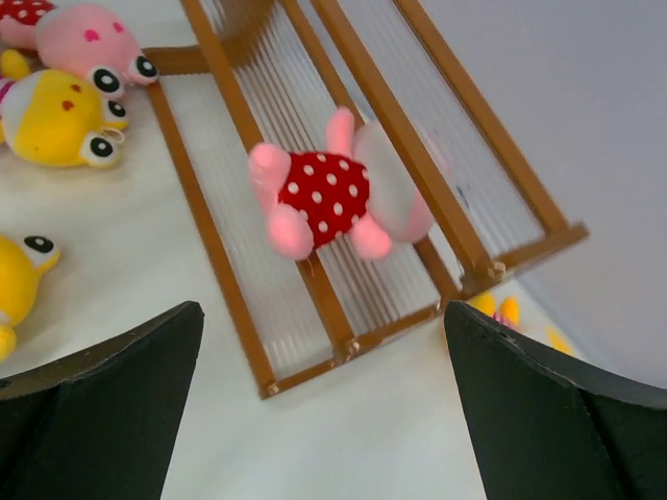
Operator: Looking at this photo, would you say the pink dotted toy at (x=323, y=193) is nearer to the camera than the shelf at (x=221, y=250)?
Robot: yes
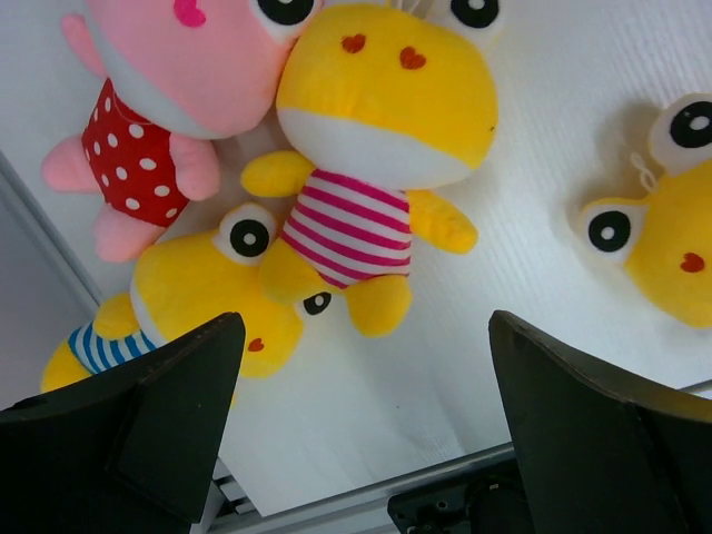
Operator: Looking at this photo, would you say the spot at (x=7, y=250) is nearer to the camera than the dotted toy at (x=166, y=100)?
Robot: no
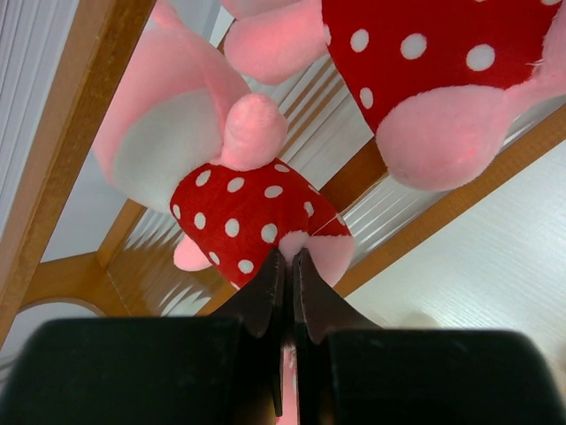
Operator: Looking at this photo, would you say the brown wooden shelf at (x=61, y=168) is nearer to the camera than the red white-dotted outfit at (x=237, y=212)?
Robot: yes
